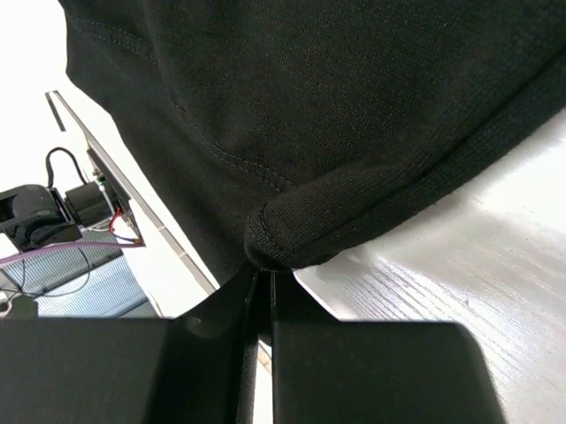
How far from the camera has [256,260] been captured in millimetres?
122

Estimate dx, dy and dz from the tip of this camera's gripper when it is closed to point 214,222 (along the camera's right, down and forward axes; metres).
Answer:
(-0.031, -0.014, 0.037)

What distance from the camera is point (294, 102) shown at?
0.107m

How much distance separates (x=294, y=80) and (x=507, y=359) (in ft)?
0.323

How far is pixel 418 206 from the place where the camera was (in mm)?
87

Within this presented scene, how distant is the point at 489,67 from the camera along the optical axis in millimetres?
63

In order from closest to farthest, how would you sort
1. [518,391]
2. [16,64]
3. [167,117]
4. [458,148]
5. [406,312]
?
[458,148]
[518,391]
[406,312]
[167,117]
[16,64]

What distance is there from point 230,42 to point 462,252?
0.099m

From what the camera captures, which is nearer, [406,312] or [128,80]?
[406,312]

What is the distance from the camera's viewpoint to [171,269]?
45.8 cm

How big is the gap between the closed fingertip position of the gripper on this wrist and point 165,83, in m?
0.092

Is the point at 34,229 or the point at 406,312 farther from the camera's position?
the point at 34,229

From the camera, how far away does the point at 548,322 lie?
3.13 inches

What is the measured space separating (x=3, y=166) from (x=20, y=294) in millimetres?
412

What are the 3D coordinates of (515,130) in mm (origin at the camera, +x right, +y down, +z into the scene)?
(44, -16, 65)

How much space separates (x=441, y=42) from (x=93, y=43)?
0.224 m

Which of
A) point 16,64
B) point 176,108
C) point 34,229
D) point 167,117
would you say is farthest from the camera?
point 16,64

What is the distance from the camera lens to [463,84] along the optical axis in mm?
67

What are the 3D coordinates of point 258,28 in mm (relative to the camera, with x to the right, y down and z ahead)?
(-8, -58, 105)

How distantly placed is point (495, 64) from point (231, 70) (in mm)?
88

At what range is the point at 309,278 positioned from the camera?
0.527ft

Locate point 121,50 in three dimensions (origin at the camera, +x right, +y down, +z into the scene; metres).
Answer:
(-0.091, -0.094, 0.194)

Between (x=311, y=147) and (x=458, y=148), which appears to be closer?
(x=458, y=148)

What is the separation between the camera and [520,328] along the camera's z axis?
8.6 cm

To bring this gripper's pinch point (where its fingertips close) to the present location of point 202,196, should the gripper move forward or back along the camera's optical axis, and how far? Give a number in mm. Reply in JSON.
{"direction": "forward", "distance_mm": 39}

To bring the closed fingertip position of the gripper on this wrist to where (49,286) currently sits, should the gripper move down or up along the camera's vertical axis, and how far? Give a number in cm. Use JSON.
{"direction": "down", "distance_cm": 18.3}

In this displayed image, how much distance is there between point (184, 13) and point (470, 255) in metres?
0.128
